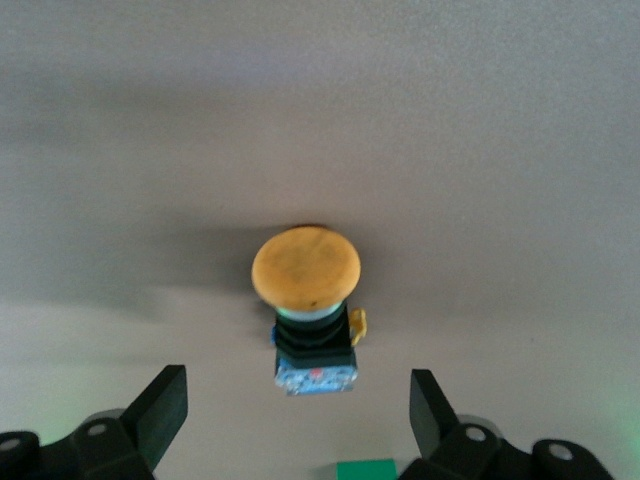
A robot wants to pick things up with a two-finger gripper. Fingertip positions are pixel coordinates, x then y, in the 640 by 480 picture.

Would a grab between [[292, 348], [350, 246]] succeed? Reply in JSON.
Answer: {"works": false, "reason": "too_narrow"}

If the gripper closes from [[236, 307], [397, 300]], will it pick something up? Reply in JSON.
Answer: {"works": true}

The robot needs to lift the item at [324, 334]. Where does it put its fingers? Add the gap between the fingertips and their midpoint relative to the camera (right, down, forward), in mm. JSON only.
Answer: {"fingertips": [[246, 311], [387, 300]], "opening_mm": 62, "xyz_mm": [-3, 27, 170]}

